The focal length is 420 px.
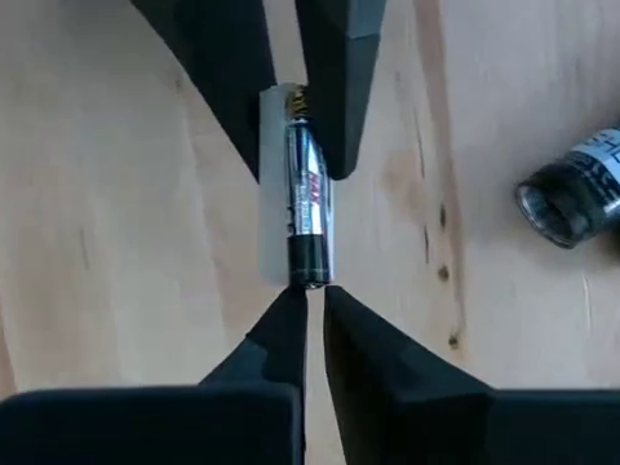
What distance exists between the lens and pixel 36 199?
0.152 m

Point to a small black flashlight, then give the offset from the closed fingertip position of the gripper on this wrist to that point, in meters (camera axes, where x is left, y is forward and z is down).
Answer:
(599, 187), offset (-0.088, 0.027, -0.033)

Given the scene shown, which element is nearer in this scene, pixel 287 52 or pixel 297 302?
pixel 297 302

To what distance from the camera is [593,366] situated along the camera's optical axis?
0.162 m

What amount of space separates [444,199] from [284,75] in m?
0.075

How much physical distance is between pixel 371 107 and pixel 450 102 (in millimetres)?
29

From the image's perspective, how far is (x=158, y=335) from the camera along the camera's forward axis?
0.155 m

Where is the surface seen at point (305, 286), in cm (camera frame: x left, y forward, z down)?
(0.1, 10.3, 1.3)

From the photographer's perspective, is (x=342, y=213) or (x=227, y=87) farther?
(x=342, y=213)

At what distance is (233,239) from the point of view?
0.155m

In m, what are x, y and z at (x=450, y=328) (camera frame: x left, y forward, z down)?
(-0.052, 0.159, 0.036)

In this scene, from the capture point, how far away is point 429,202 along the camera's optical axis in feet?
0.516

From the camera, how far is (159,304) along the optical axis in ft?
0.509

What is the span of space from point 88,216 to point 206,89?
7.7cm

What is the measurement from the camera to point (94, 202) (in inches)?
6.03

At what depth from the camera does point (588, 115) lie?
0.520 feet

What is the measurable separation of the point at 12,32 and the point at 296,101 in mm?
123
